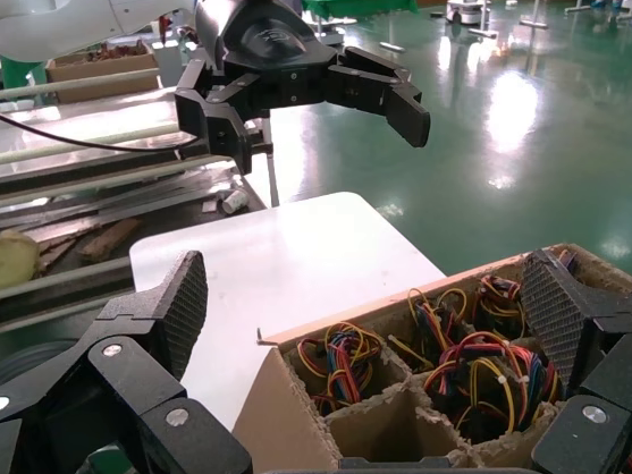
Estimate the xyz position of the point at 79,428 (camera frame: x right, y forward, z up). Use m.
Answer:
(-0.045, 0.094, -0.036)

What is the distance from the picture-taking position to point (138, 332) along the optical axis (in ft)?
0.354

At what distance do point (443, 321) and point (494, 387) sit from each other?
87mm

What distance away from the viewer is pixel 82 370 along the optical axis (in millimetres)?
99

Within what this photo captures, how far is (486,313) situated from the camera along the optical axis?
0.548 meters

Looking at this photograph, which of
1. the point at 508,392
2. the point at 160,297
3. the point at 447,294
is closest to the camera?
the point at 160,297

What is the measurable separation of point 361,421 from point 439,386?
78 mm

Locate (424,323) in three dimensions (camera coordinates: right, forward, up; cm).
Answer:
(11.0, 49.5, -8.7)

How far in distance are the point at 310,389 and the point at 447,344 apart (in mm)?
144

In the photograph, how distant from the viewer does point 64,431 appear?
92 millimetres

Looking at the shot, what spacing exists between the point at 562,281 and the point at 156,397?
100 millimetres

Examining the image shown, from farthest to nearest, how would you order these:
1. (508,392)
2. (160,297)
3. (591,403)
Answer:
(508,392), (160,297), (591,403)

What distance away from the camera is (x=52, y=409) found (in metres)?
0.090

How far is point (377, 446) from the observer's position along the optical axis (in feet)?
1.527

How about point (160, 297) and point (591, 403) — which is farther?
point (160, 297)

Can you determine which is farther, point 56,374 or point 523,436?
point 523,436

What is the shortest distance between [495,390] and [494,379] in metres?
0.013

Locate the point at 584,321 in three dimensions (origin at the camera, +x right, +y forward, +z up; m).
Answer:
(0.060, 0.109, -0.019)

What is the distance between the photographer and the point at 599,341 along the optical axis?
0.348 ft

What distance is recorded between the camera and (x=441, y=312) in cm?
52.0

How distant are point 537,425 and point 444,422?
0.079 metres

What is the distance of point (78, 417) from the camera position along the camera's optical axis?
93 mm
